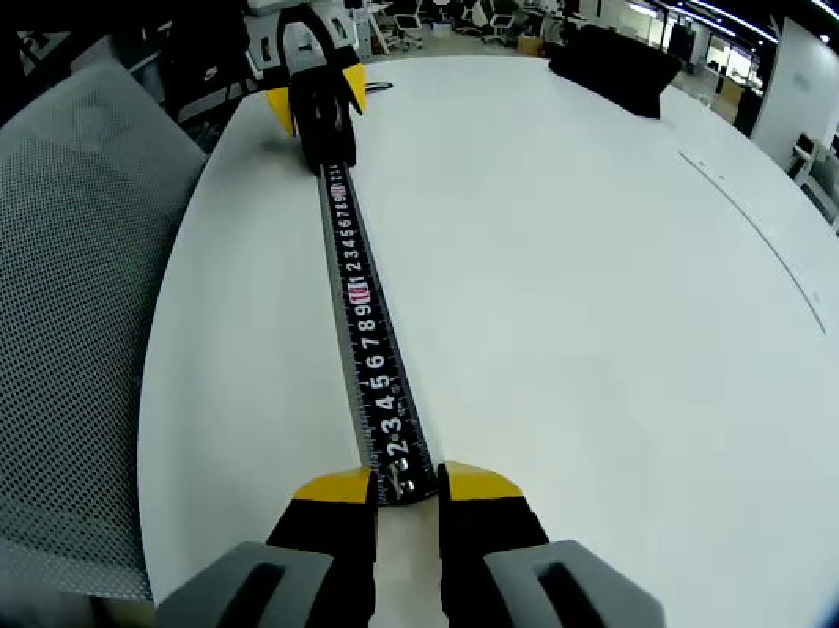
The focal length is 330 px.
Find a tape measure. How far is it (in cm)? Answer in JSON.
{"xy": [391, 436], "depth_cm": 12.4}
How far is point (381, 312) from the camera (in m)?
0.165
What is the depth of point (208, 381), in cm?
15.8
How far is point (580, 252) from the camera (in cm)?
19.1
